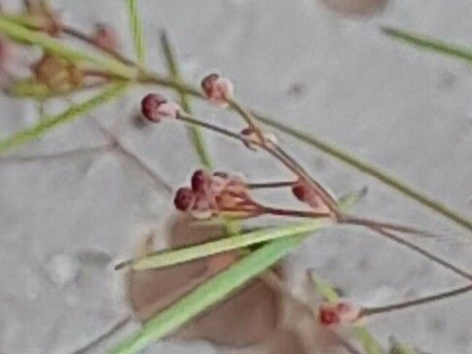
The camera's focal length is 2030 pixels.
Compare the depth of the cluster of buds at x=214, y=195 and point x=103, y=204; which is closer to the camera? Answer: cluster of buds at x=214, y=195
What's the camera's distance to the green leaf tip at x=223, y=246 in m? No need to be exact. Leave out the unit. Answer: 0.10
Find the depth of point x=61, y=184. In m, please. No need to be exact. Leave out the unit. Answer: 0.14
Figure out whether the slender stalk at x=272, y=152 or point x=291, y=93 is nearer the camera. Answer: slender stalk at x=272, y=152
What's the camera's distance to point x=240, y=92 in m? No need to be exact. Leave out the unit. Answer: 0.14
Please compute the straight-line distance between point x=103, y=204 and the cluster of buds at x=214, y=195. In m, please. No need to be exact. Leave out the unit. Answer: 0.05
